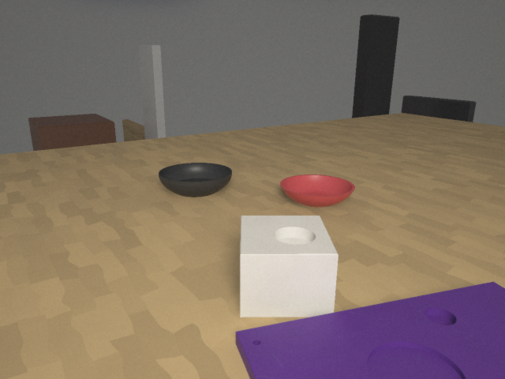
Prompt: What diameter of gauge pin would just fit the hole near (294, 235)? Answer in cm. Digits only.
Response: 2.9

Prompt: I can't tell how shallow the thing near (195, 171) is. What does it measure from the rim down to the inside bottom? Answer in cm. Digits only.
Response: 1.9

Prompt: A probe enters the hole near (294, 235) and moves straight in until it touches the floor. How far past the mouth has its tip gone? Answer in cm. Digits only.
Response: 0.8

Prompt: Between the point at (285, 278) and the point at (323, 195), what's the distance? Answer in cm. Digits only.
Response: 24.4

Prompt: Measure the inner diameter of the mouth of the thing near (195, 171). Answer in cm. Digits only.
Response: 8.7

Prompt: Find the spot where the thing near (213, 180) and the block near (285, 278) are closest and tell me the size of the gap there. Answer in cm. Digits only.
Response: 16.1

